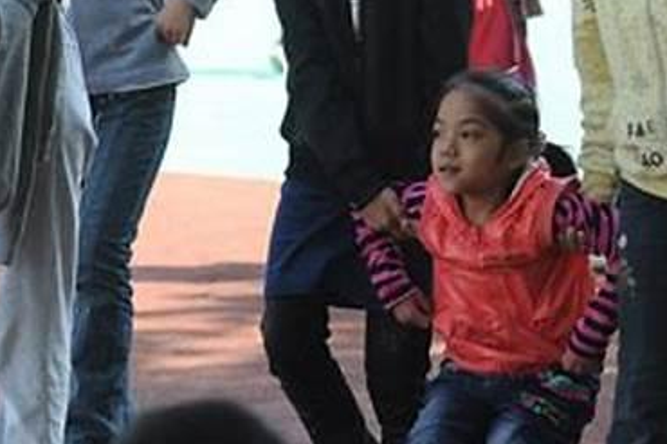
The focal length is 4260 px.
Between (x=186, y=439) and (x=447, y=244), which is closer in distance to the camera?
(x=186, y=439)

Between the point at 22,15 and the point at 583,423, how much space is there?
1512 millimetres

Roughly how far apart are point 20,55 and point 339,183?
75 centimetres

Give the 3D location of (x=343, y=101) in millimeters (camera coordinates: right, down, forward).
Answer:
(21, -253, 8980)

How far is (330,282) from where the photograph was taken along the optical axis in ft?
29.9

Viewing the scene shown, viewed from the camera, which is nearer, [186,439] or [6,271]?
[186,439]

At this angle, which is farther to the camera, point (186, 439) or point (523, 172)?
point (523, 172)

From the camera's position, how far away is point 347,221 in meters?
9.12

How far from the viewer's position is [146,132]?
10.6 m

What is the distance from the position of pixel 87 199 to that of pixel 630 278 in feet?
8.29

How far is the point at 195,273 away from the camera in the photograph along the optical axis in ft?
53.1

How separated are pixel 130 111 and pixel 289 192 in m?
1.37

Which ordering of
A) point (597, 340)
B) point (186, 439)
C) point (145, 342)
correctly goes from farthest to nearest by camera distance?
point (145, 342) → point (597, 340) → point (186, 439)

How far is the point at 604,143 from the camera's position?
28.2ft

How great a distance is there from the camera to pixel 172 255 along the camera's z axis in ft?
55.1

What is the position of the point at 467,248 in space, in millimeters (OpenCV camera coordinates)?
(270, 53, 8566)

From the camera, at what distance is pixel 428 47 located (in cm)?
899

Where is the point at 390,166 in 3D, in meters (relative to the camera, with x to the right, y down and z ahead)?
(0.12, -0.12, 9.06)

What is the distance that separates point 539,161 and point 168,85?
2038 millimetres

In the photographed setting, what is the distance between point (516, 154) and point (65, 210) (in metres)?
1.25

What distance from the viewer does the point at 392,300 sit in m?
8.90

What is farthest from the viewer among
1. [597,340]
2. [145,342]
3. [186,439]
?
[145,342]

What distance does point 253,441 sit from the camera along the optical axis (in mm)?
4530
